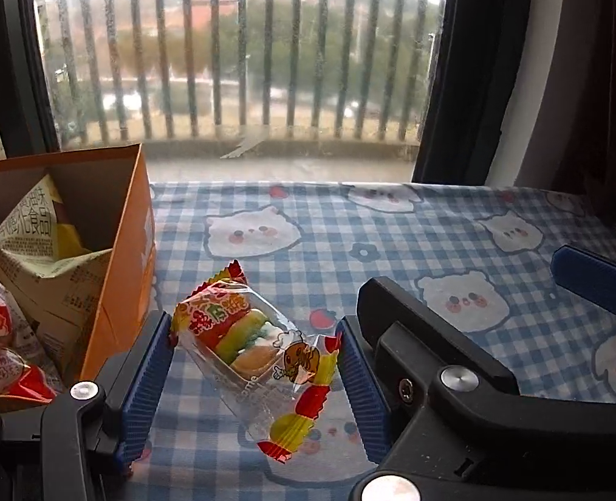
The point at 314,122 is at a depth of 65 cm.
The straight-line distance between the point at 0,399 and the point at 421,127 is 73 cm.
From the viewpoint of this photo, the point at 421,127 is 68 cm away.
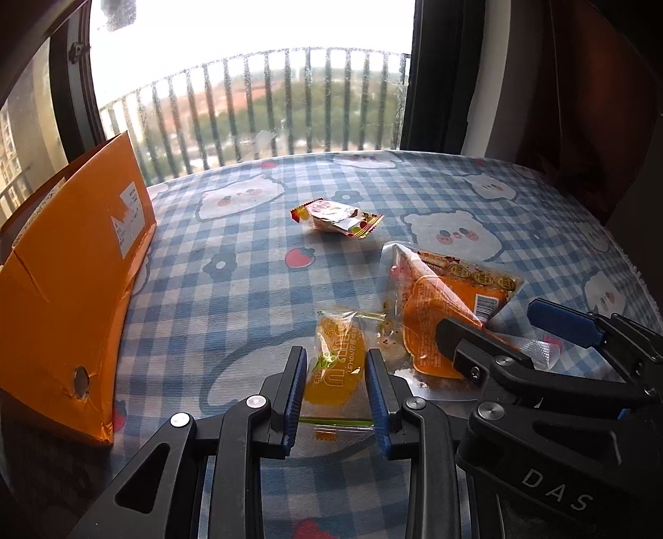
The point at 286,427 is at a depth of 7 cm.
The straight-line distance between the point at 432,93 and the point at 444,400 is 57 cm.
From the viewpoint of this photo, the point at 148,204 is 21 cm away.
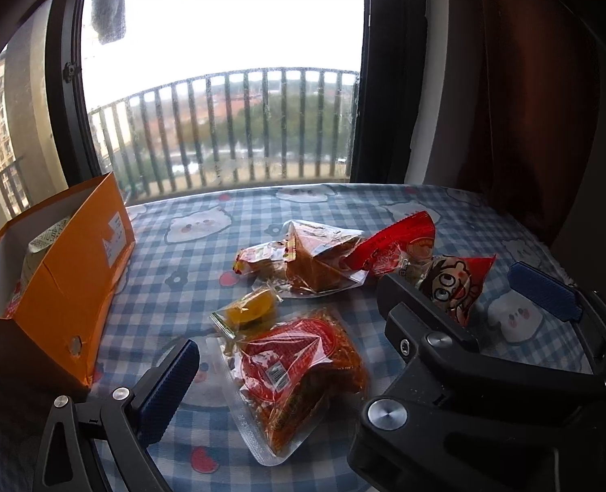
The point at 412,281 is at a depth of 23 cm.
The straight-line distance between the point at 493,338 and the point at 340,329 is 18 cm.
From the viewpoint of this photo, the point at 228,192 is 43 cm away.
